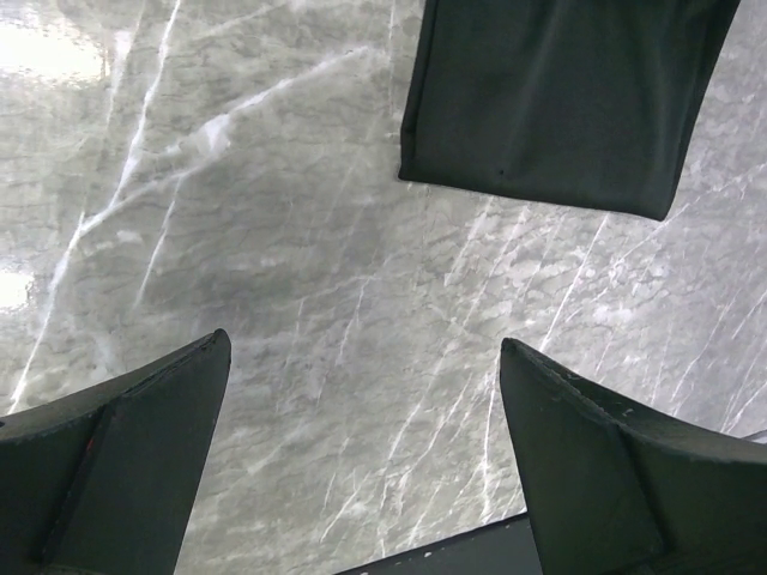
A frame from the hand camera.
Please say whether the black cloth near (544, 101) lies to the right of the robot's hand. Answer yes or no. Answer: Yes
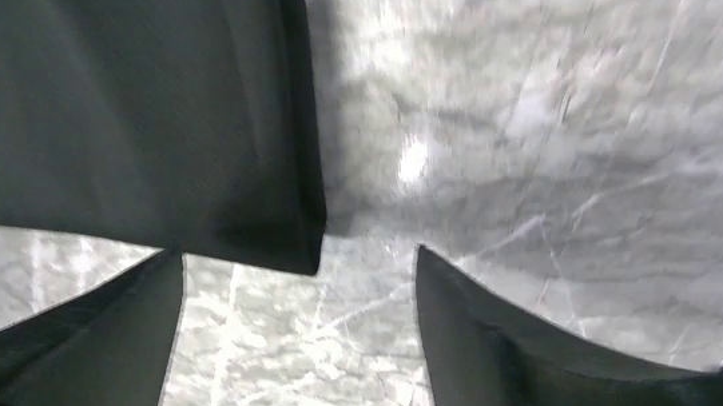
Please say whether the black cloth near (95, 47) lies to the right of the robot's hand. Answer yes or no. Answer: No
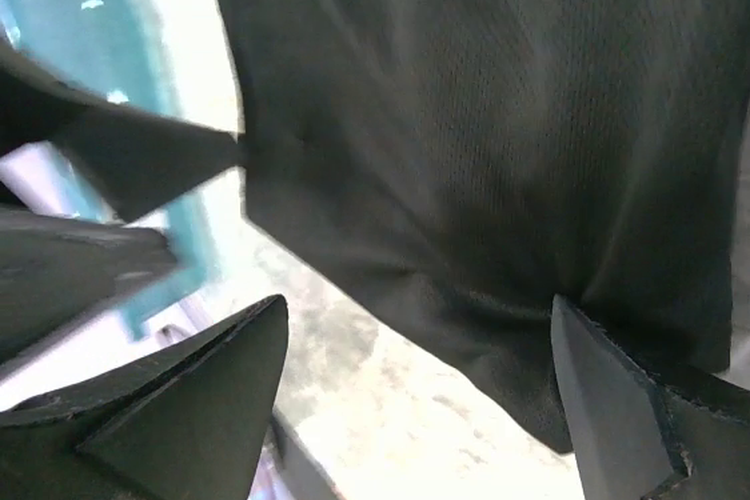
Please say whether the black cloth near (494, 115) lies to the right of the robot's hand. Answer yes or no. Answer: Yes
